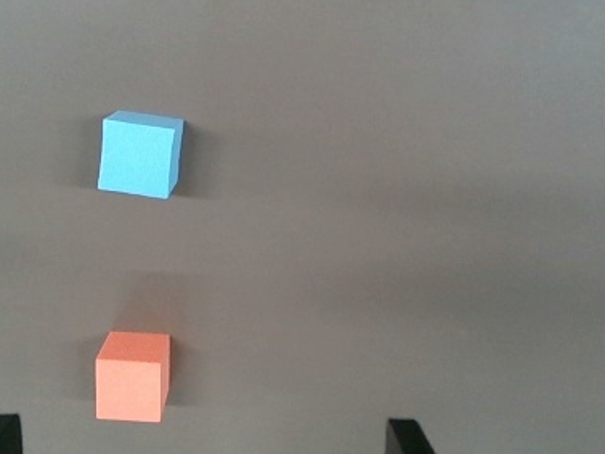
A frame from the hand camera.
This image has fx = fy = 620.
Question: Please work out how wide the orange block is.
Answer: To grasp the orange block, the gripper must open about 6.8 cm.

